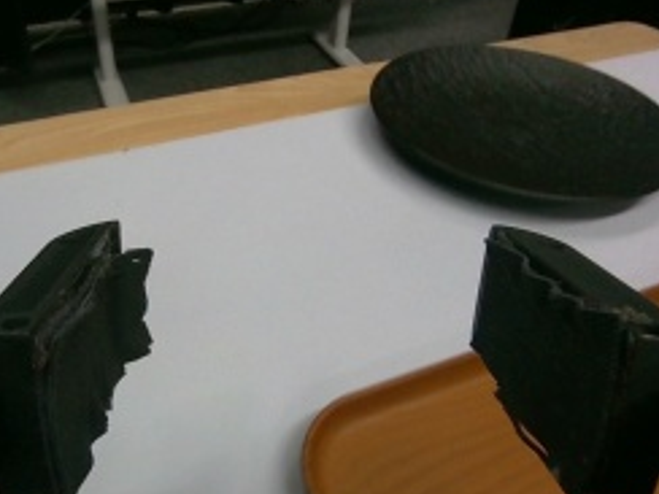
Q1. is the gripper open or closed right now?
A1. The gripper is open, with a wide gap between its two fingers.

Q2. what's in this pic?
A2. A dark round plate and an orange-brown tray on a white-covered table, seen between two dark, worn gripper fingers.

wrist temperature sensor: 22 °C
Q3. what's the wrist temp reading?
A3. 22 °C

Q4. What distance separates the surface at (x=206, y=368) from the camera?
A4. 263 mm

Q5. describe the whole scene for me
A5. Two dark gripper fingers with ragged edges frame a white surface on a light wood table. A black, textured round dish sits toward the upper right, and part of an orange-brown tray with a rounded corner shows at the lower right. Behind the table there's a dark floor with pale metal legs.

